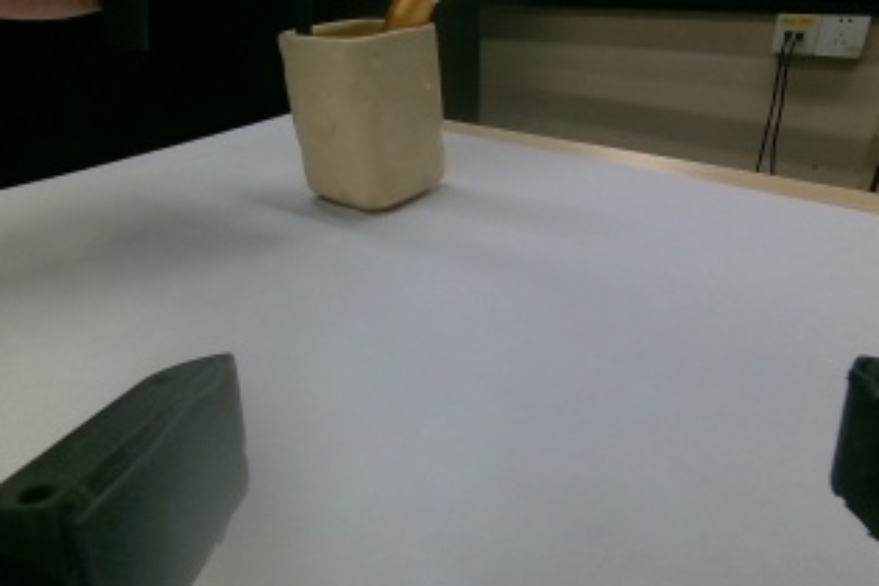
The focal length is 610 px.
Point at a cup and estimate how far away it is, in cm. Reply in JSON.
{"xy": [361, 71], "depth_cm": 35.4}
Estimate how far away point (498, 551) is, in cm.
18.0
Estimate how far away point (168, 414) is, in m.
0.070
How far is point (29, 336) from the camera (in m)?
0.294
